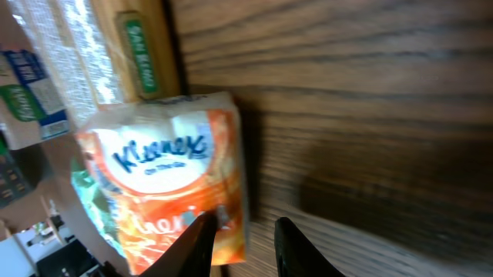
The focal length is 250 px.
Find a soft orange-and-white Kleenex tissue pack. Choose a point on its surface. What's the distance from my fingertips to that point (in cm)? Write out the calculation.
Where the fingertips would meet: at (243, 229), depth ≈ 9.5 cm
Soft orange-and-white Kleenex tissue pack: at (162, 145), depth ≈ 8.2 cm
Forward = object depth - fingertip depth = 8.2 - 9.5 = -1.3 cm
Right of the fingertips ≈ -2.7 cm
Down from the fingertips ≈ -3.2 cm
Straight-line distance = √(forward² + right² + down²) = √((-1.3)² + (-2.7)² + (-3.2)²) = 4.4 cm
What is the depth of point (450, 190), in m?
0.065
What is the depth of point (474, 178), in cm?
6.0
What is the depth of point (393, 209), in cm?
7.7
